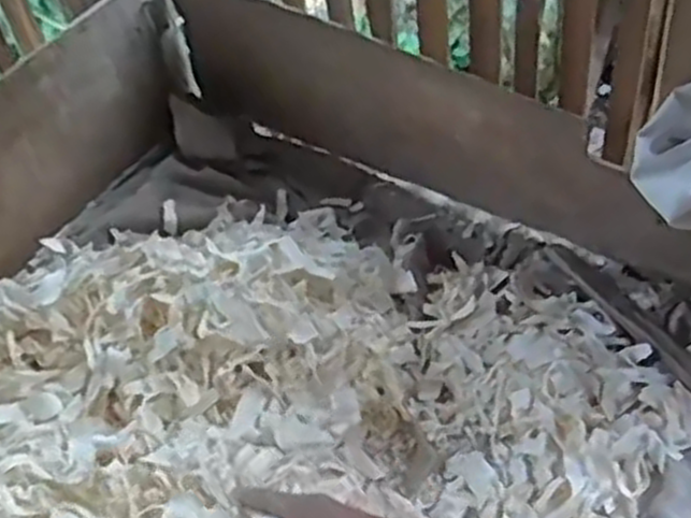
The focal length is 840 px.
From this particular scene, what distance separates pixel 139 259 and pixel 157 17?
342 millimetres

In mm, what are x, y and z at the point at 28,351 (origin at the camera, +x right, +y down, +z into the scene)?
(-237, 72, 675)

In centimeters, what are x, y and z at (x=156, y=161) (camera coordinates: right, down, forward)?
(-20.6, -10.6, 98.2)

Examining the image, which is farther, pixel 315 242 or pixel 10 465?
pixel 315 242

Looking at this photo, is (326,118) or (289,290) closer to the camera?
(289,290)

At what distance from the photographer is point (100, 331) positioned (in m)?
0.694

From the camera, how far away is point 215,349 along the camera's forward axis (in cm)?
68.4

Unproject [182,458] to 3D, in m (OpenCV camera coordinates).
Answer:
(-0.109, 0.136, 0.581)

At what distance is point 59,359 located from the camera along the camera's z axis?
2.227 feet

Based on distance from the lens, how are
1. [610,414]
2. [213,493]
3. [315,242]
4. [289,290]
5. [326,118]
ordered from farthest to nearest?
[326,118]
[315,242]
[289,290]
[610,414]
[213,493]

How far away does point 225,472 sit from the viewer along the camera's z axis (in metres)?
0.583

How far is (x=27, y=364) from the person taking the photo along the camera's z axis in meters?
0.670

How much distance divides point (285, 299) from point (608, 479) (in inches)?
12.42

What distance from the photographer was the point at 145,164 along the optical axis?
0.991m

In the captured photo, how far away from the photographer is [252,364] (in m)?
0.698

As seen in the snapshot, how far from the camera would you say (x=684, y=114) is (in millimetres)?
614

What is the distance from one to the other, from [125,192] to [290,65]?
0.221m

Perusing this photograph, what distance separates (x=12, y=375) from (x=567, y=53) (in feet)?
1.755

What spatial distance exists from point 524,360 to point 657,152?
0.208 meters

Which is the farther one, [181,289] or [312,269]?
[312,269]

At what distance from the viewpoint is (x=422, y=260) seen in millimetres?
817

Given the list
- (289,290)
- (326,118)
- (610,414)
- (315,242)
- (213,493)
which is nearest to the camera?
(213,493)

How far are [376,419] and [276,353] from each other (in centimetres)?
10.1
